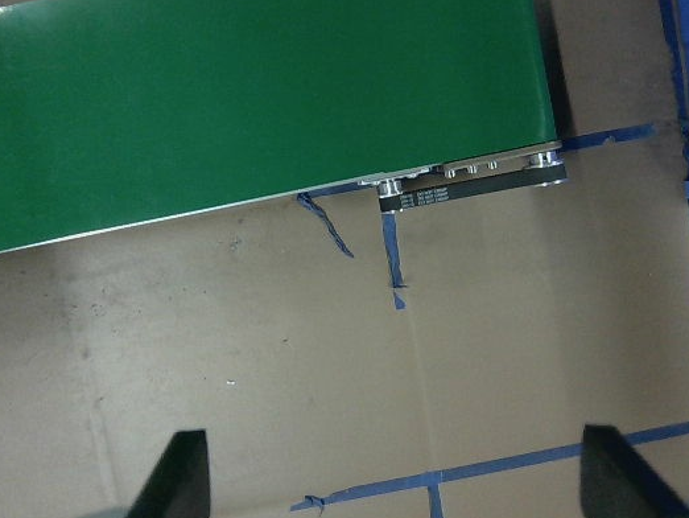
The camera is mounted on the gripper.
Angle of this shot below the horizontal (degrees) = 82
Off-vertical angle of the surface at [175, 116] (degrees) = 88
